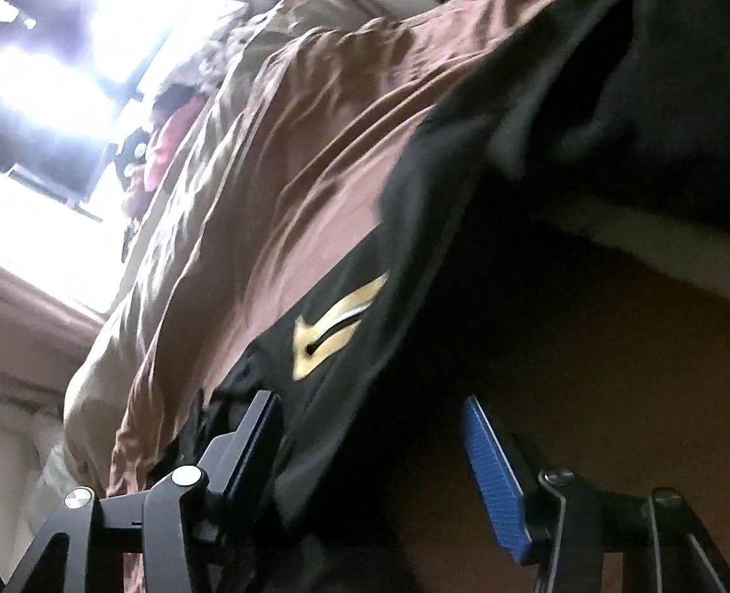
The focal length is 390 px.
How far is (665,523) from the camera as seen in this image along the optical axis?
0.052 m

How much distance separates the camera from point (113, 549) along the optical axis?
0.056 metres

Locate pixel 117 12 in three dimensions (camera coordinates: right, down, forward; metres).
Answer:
(-1.115, -1.279, 1.220)

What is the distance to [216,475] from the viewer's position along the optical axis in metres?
0.077

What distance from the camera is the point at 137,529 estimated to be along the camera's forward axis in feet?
0.197

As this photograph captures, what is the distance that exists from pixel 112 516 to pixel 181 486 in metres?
0.018

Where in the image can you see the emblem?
(338,328)

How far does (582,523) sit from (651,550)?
0.64 inches

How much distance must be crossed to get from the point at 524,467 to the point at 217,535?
64 millimetres

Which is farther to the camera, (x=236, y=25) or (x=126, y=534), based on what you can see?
(x=236, y=25)

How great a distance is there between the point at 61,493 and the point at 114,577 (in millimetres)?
1310

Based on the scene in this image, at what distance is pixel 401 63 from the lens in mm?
425

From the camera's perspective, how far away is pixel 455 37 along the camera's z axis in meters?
0.346

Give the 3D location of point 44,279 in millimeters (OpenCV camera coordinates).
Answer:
(-1159, -69, 1123)

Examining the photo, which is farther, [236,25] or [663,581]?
[236,25]

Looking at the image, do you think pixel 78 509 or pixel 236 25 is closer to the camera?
pixel 78 509

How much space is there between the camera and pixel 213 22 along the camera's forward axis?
129.2 centimetres

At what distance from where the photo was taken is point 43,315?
1.167 metres
